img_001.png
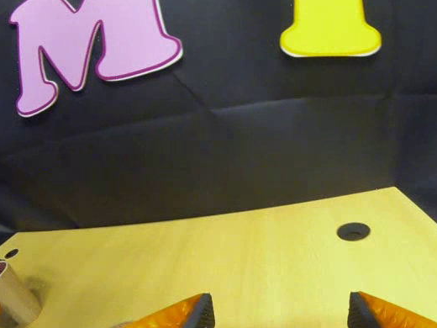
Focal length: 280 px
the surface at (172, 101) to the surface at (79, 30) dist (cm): 23.6
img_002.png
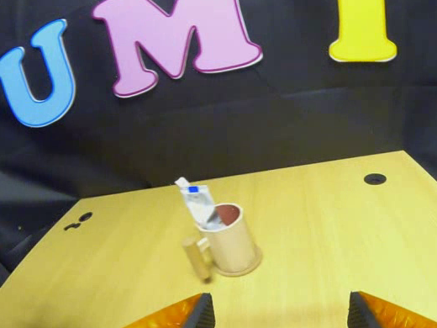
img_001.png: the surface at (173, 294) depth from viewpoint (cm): 32.8
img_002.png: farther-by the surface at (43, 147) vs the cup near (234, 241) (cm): 35.0
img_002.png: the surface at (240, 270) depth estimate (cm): 41.4
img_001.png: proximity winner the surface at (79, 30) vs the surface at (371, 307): surface at (371, 307)
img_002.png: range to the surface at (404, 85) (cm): 52.2
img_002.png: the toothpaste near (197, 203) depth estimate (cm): 38.7
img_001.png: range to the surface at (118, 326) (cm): 27.7
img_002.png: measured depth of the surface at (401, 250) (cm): 33.8
